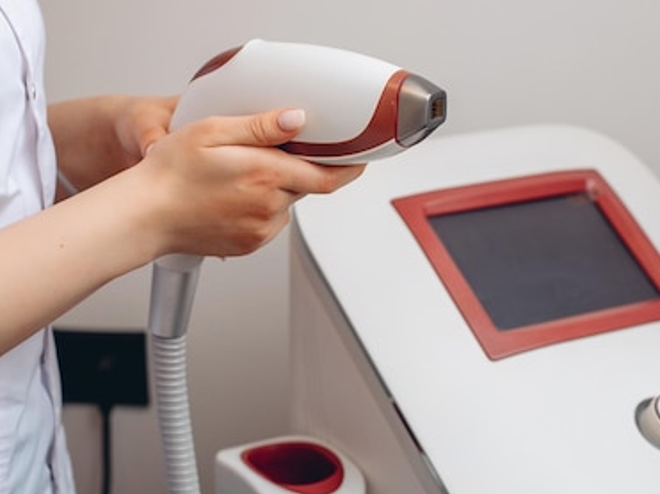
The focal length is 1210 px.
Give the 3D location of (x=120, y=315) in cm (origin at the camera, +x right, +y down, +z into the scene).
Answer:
(-25, 8, 142)

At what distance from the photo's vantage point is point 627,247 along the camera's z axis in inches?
43.4

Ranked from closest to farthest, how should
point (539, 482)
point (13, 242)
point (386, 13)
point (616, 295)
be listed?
point (13, 242)
point (539, 482)
point (616, 295)
point (386, 13)

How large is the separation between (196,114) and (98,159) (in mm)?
207

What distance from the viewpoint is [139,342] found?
1.43 metres

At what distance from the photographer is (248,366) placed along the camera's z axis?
4.76 ft

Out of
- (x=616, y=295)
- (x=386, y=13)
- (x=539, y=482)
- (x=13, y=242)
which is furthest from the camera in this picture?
(x=386, y=13)

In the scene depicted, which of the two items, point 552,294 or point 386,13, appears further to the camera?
point 386,13

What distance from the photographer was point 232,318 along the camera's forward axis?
1431 mm

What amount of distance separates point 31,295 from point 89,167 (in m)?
0.35

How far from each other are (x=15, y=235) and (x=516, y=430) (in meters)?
0.41

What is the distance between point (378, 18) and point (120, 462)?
0.62 m

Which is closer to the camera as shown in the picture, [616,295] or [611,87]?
[616,295]

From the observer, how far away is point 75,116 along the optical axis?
1.05 meters

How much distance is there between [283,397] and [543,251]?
507mm

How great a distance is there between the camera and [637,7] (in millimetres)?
1382

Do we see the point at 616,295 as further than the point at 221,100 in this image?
Yes

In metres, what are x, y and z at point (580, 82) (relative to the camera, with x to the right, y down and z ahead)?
(0.29, -0.19, 1.41)

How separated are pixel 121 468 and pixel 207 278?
268 millimetres

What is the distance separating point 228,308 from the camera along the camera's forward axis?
1.43 m

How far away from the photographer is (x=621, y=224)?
3.65 ft

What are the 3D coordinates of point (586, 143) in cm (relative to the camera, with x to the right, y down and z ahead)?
(25, -10, 118)

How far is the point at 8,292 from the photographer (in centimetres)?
72
